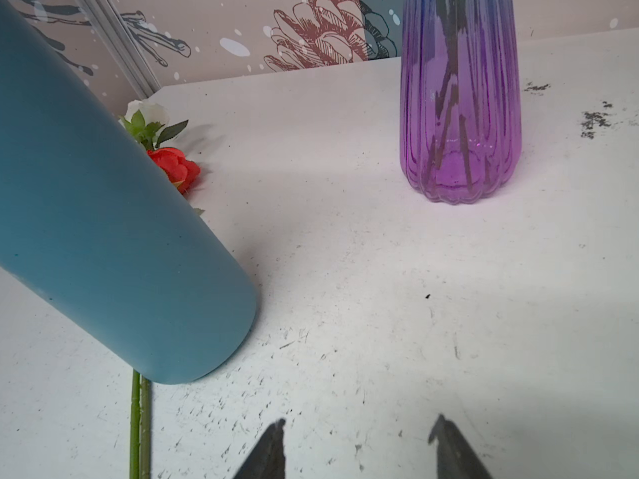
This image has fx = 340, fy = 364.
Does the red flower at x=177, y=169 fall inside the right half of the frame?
no
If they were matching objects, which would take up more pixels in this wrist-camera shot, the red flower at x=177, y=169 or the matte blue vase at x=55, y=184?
the matte blue vase
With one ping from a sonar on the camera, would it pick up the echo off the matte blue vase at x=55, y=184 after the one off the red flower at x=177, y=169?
no
